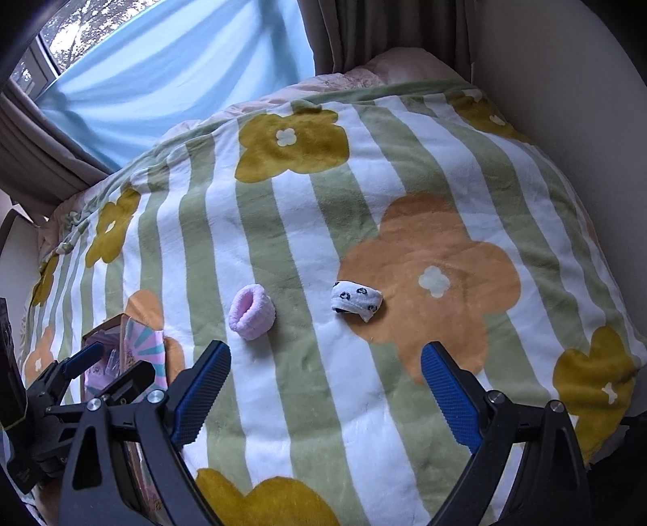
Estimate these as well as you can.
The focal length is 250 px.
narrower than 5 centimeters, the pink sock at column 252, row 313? no
